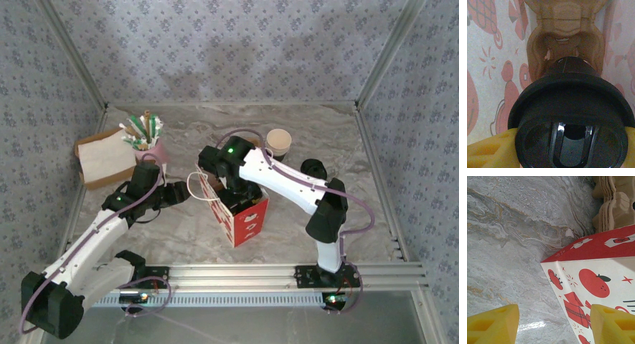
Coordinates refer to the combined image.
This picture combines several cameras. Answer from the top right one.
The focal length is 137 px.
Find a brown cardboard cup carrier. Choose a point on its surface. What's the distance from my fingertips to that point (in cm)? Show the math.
Where the fingertips would meet: pixel (570, 135), depth ~ 9.3 cm
Brown cardboard cup carrier: pixel (562, 31), depth ~ 16.5 cm
Ahead = object depth - fingertip depth = 16.5 - 9.3 = 7.2 cm
Right of the fingertips ~ -0.9 cm
Down from the fingertips ~ -9.9 cm
Distance = sqrt(ahead**2 + right**2 + down**2) = sqrt(7.2**2 + (-0.9)**2 + (-9.9)**2) = 12.3 cm
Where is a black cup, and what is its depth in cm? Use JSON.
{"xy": [570, 66], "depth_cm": 12.2}
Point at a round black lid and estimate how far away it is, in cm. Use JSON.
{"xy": [572, 105], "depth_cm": 7.0}
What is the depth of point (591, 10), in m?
0.159
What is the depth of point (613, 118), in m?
0.071
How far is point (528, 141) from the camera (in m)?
0.074
